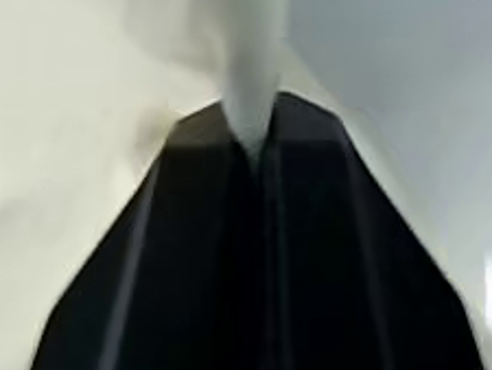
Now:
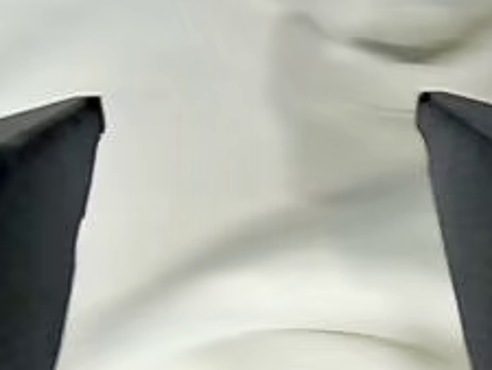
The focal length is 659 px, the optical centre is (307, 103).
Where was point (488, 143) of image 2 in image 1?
on the gripper
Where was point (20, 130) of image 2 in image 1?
on the gripper
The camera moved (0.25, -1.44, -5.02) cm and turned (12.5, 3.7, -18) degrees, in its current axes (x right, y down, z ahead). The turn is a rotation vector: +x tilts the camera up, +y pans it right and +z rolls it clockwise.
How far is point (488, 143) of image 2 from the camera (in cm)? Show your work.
Same point in image 1: it moves with the camera, so can't triangulate
Estimated depth ≈ 7.5 cm
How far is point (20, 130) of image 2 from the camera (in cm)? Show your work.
Same point in image 1: it moves with the camera, so can't triangulate
Estimated depth ≈ 8.0 cm
